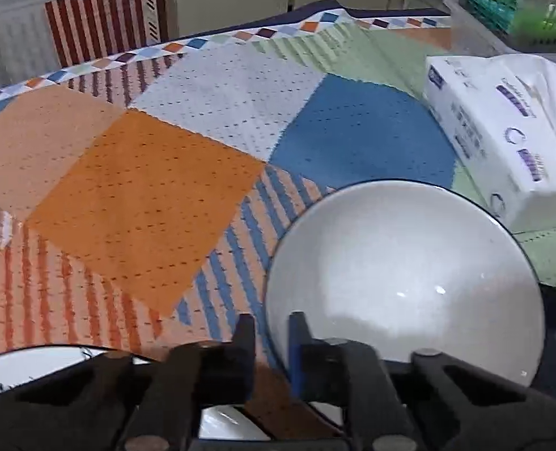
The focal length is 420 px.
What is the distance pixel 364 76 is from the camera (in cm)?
34.0

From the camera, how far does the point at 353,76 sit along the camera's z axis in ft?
1.118

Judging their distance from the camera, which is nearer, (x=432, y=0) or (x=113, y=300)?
(x=113, y=300)

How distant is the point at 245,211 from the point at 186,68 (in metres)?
0.165

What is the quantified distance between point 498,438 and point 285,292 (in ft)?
0.381

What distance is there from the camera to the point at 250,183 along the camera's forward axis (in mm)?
266

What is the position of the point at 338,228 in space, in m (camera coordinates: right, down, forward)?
(0.026, 0.001, 0.184)

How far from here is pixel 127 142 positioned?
0.937 ft

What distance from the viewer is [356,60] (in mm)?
352

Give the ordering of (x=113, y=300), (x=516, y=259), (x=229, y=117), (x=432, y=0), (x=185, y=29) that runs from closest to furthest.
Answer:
1. (x=516, y=259)
2. (x=113, y=300)
3. (x=229, y=117)
4. (x=432, y=0)
5. (x=185, y=29)

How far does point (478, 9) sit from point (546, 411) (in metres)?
0.370

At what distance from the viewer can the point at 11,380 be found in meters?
0.142

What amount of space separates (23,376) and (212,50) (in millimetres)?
312

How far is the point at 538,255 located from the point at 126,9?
1063 millimetres

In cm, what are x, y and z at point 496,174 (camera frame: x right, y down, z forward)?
(13.7, -3.2, 23.9)

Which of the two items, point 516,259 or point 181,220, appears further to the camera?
point 181,220

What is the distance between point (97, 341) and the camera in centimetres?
20.0

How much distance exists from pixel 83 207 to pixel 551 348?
0.300m

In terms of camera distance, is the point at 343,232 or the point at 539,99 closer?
the point at 343,232

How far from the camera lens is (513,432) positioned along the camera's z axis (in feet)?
0.188

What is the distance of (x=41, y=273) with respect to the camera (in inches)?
8.68

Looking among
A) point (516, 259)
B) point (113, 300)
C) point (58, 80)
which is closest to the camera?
point (516, 259)

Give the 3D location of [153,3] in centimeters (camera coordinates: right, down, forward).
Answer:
(-32.0, -57.5, 95.3)
